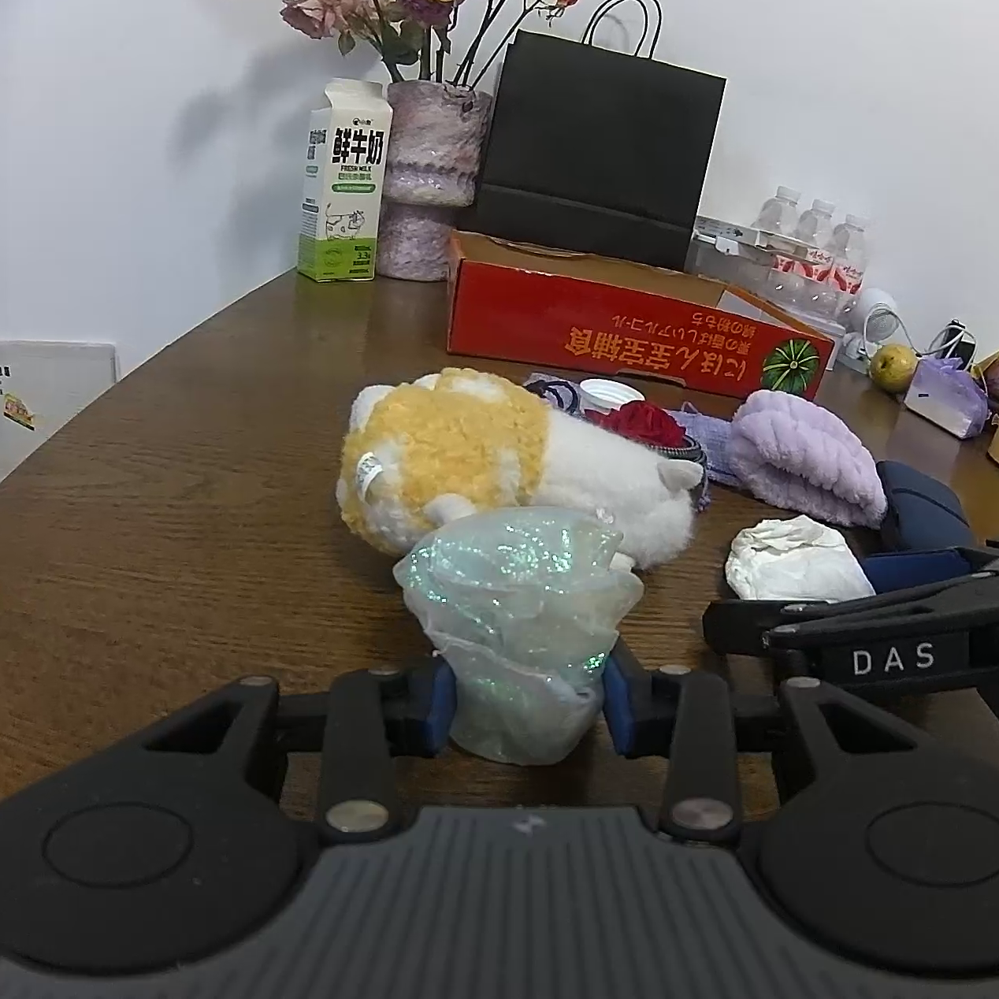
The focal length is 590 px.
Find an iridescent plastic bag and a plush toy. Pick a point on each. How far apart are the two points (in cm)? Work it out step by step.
Iridescent plastic bag: at (518, 595), depth ≈ 12.3 cm
Plush toy: at (448, 446), depth ≈ 18.0 cm
Gap across the image ≈ 4.3 cm
Depth gap = 18.0 - 12.3 = 5.7 cm
Total distance = √(gap across the image² + depth gap²) = √(4.3² + 5.7²) = 7.1 cm
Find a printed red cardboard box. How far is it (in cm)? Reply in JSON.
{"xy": [523, 303], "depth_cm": 41.0}
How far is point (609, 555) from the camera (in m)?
0.14
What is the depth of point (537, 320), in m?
0.42
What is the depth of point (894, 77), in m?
0.60
